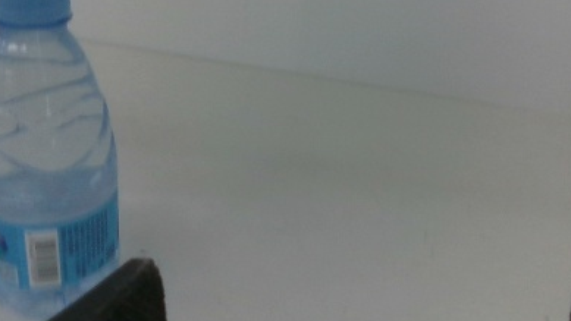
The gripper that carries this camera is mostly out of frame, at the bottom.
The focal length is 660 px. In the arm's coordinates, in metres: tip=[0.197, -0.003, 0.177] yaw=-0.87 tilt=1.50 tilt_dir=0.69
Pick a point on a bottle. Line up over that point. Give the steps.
Bottle: at (43, 147)
Spot straight below the gripper: below the picture
Error right in the picture ~ -0.128 m
Error up in the picture ~ 0.168 m
Picture right, in the arm's axes = (cos(yaw), sin(yaw)) = (cos(-0.87), sin(-0.87)) = (0.645, -0.764)
Picture up, in the arm's axes = (-sin(yaw), cos(yaw)) = (0.764, 0.645)
Move = error right * picture right + error up * picture up = -0.128 * (0.645, -0.764) + 0.168 * (0.764, 0.645) = (0.046, 0.206) m
Goal = tip + move = (0.197, -0.003) + (0.046, 0.206) = (0.243, 0.203) m
Distance to move = sqrt(0.046**2 + 0.206**2) = 0.211 m
Lined up before the move (within 0.02 m)? 0.211 >= 0.02, so no
